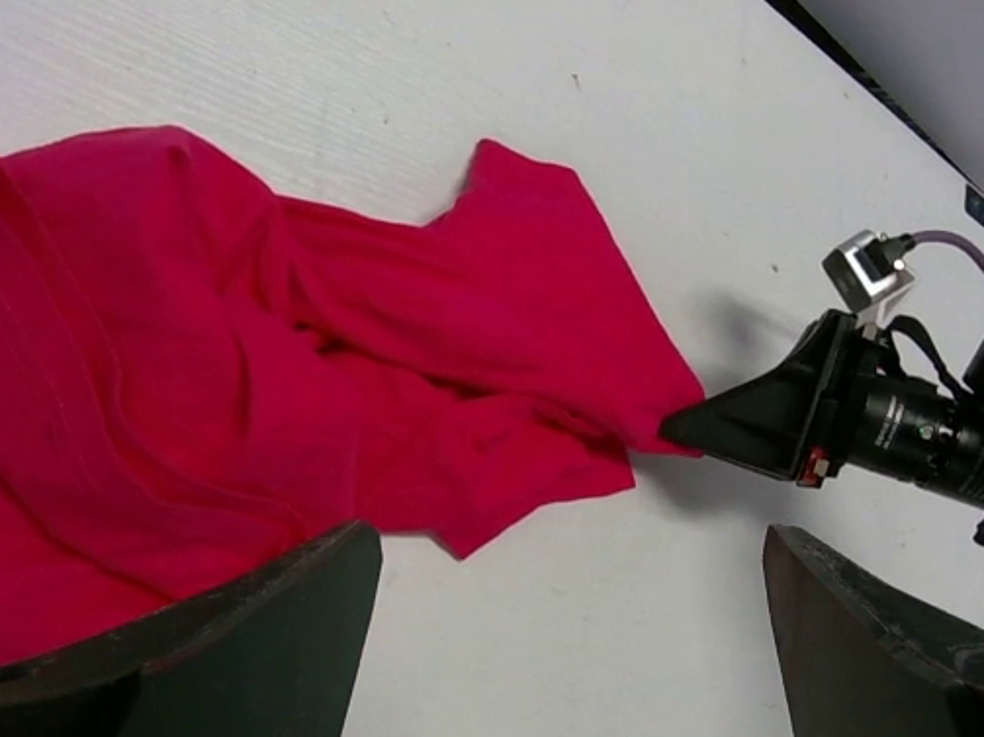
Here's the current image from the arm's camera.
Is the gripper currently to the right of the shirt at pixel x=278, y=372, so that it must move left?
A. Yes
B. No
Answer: A
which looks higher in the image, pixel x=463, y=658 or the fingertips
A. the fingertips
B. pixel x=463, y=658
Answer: A
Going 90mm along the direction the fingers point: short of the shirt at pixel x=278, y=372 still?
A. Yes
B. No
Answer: A
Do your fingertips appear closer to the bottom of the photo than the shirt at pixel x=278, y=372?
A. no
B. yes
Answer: B
